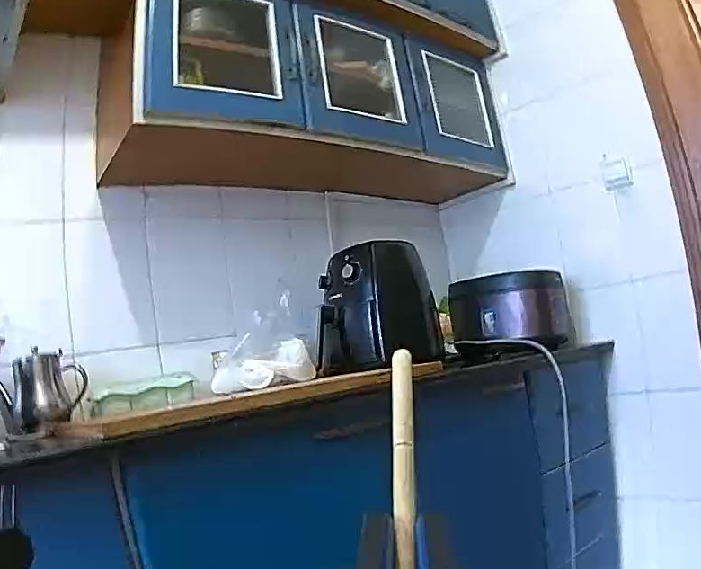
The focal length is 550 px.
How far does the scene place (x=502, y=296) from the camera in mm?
1323

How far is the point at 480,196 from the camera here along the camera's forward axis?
1708mm

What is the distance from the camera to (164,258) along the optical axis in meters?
1.224

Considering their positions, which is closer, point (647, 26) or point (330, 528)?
point (330, 528)

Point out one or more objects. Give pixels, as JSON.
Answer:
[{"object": "wooden chopstick", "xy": [402, 448]}]

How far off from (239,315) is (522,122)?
100.4cm

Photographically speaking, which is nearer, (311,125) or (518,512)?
(518,512)

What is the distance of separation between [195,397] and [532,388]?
72.5 cm

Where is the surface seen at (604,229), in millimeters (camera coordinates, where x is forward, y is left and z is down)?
(1385, -680, -170)

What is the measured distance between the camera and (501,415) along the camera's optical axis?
1.046 m

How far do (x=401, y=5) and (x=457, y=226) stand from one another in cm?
75.0

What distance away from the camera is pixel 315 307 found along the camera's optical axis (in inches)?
46.37

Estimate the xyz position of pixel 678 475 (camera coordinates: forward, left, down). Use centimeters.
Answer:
(118.4, -85.4, 46.6)

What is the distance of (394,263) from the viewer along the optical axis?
1.191 metres

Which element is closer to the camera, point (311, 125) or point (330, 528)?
point (330, 528)

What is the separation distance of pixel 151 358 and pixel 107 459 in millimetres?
579

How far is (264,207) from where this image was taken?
55.95 inches

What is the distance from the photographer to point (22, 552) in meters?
0.151
